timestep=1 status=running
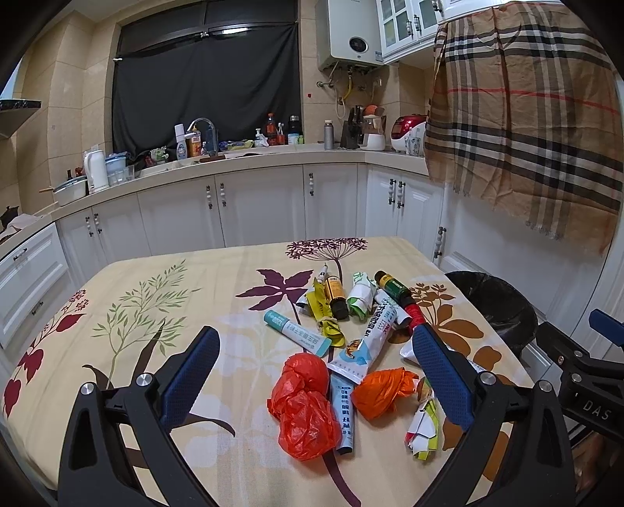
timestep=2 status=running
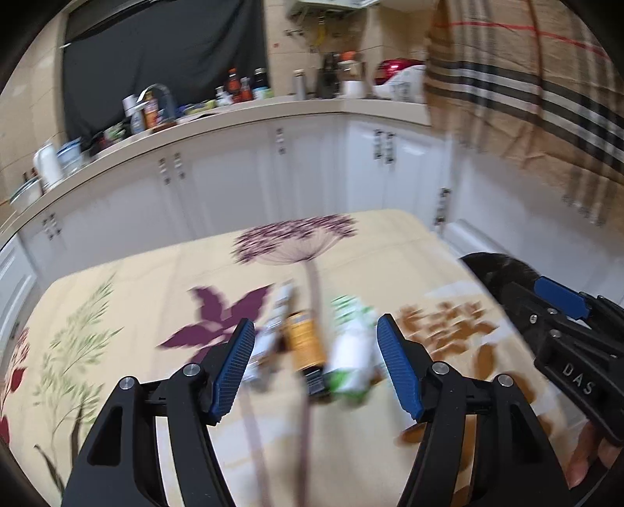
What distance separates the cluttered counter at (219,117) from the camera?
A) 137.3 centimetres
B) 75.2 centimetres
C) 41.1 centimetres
B) 75.2 centimetres
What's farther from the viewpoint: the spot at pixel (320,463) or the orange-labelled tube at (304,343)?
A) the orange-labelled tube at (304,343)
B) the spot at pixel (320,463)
A) the orange-labelled tube at (304,343)
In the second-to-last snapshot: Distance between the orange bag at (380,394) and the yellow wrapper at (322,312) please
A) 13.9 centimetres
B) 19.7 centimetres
A) 13.9 centimetres
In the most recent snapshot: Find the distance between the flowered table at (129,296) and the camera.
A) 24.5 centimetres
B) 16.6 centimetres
A) 24.5 centimetres
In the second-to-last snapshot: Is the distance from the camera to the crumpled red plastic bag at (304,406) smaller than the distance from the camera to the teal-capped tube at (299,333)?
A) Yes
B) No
A) Yes
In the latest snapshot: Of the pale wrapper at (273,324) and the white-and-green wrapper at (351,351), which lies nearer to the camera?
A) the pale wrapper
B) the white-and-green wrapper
B) the white-and-green wrapper
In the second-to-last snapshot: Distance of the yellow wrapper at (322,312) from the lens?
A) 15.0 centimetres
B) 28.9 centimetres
B) 28.9 centimetres
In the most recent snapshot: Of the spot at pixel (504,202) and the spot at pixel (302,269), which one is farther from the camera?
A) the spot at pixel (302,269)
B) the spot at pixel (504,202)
B) the spot at pixel (504,202)
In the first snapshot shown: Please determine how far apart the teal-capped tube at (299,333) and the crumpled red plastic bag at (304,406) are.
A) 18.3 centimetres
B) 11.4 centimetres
B) 11.4 centimetres
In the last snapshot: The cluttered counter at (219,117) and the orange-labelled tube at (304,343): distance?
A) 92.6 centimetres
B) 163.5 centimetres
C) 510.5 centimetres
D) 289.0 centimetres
A) 92.6 centimetres
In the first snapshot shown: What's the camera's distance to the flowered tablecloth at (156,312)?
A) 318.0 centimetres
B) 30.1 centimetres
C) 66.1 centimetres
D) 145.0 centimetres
B) 30.1 centimetres
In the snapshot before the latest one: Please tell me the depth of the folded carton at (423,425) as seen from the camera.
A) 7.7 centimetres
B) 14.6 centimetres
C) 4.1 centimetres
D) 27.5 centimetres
B) 14.6 centimetres
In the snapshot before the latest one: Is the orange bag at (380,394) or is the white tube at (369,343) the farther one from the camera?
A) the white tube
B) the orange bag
A) the white tube
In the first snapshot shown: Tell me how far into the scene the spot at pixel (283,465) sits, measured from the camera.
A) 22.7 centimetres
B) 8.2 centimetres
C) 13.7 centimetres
C) 13.7 centimetres
